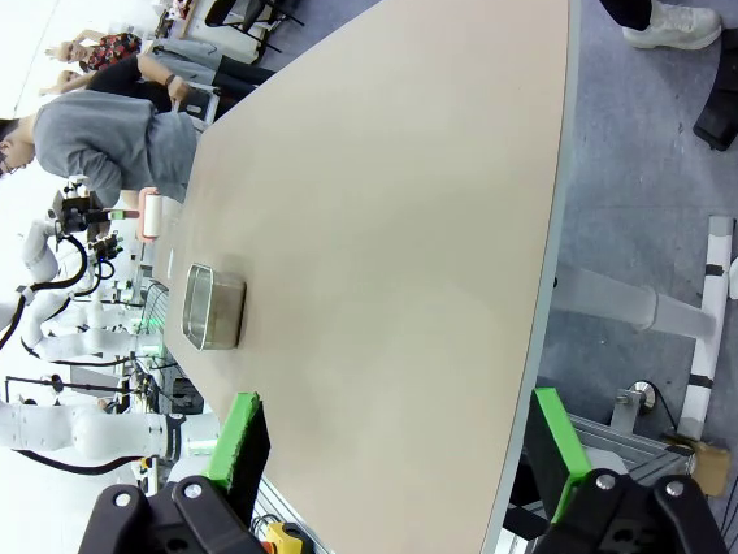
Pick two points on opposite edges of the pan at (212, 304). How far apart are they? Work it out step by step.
True size ≈ 11.5 cm
Edges: (207, 350), (218, 272)
Size in pixels = √((218 − 207)² + (350 − 272)²) = 79 px
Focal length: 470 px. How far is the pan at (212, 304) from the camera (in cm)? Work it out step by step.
Depth = focal length × true size ÷ size in pixels = 470 × 11.5 ÷ 79 = 68.4 cm
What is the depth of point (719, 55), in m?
0.93
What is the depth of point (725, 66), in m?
0.89
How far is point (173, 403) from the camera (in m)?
2.04
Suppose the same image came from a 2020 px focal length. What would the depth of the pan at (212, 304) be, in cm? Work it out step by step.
Depth = focal length × true size ÷ size in pixels = 2020 × 11.5 ÷ 79 = 294.1 cm
